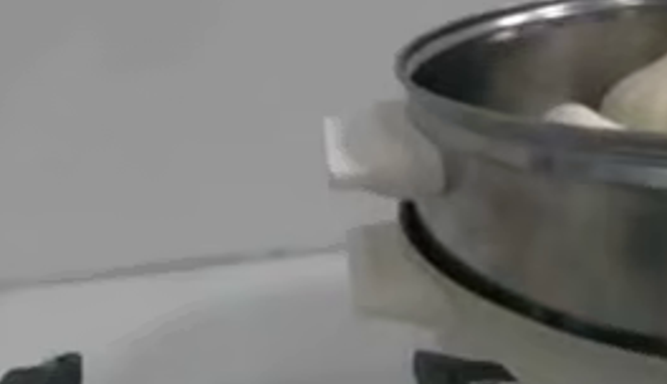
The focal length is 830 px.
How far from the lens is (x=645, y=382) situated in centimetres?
29.1

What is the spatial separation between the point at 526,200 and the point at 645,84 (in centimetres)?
16.6

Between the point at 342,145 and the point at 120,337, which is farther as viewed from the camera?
the point at 120,337

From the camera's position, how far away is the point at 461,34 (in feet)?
1.470

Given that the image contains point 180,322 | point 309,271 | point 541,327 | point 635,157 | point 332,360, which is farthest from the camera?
point 309,271

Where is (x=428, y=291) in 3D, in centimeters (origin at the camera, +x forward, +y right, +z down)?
(36.1, 3.8, 4.2)

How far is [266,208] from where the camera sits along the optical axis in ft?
2.308

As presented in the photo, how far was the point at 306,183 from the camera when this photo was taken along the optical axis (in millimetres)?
699

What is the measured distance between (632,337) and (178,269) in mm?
484

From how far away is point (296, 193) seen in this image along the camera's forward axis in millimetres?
702

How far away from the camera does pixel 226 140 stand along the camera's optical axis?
67.8 cm

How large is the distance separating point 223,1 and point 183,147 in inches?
4.89

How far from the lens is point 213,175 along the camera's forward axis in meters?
0.688

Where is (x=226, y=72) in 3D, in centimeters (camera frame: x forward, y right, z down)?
(65.8, -8.7, -9.6)

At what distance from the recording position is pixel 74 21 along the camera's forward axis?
2.068 feet

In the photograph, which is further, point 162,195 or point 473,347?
point 162,195

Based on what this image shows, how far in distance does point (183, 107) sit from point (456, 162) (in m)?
0.383

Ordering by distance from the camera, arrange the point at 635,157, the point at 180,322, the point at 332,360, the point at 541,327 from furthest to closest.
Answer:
the point at 180,322, the point at 332,360, the point at 541,327, the point at 635,157

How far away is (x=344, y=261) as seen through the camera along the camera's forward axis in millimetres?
696

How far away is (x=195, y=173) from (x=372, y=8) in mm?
195

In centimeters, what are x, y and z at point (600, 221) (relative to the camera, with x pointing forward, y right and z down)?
(27.7, 8.2, 0.9)

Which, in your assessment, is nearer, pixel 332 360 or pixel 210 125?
pixel 332 360

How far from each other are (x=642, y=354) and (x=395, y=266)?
4.92 inches
